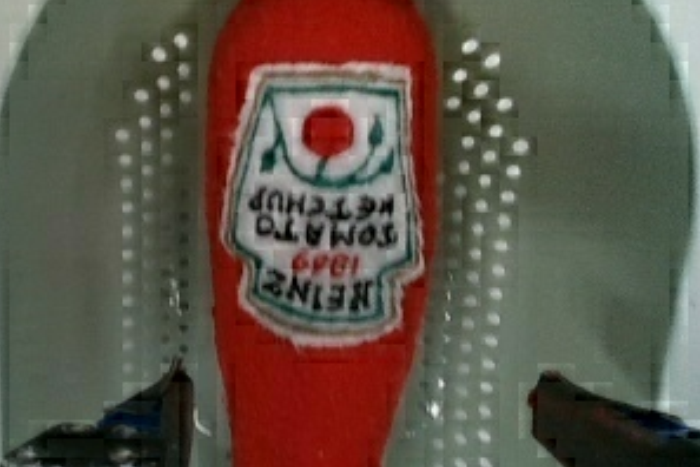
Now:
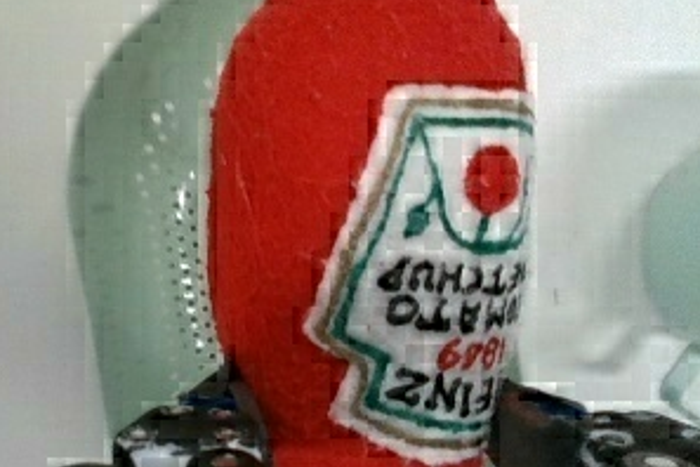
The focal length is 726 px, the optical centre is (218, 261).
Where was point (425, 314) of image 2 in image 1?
moved
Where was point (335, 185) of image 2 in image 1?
moved
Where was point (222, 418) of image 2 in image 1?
on the gripper
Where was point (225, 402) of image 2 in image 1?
on the gripper
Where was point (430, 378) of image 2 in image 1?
moved
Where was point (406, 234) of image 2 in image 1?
moved
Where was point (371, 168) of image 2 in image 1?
moved
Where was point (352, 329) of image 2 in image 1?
moved
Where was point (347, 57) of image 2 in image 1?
moved
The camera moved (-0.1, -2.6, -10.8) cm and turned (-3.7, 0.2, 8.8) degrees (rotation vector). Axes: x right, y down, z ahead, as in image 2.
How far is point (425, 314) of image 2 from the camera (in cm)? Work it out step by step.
Same point in image 1: it moved, so can't triangulate
Estimated depth ≈ 12.7 cm
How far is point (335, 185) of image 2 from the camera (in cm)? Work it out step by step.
Same point in image 1: it moved, so can't triangulate
Estimated depth ≈ 12.0 cm
